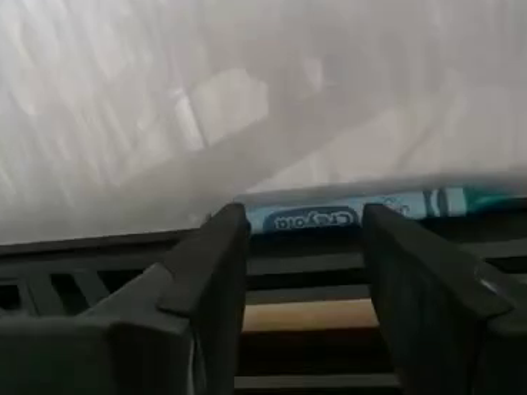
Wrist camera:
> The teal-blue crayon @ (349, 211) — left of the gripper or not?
Nope
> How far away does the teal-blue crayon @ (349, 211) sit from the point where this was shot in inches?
4.3 in
